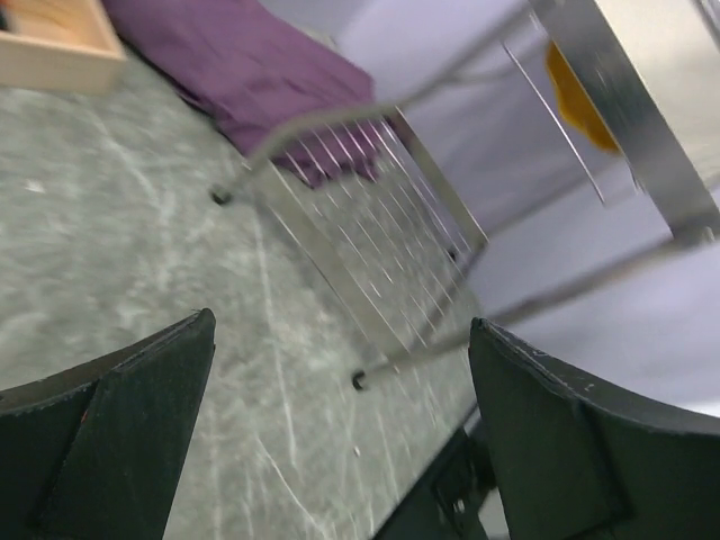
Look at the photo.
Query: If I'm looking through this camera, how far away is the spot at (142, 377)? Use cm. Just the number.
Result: 10.1
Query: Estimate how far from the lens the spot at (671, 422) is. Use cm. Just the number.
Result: 6.2
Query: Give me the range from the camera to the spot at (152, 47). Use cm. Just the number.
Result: 46.6
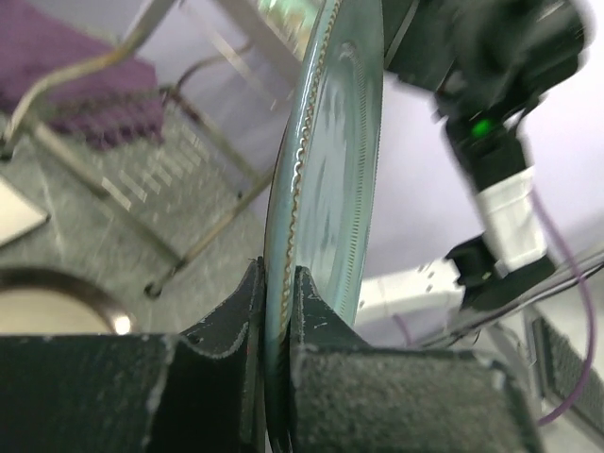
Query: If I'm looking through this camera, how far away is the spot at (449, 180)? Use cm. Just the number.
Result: 74.0
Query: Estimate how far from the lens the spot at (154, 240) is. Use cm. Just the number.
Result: 49.3
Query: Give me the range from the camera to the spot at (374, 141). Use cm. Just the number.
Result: 23.7
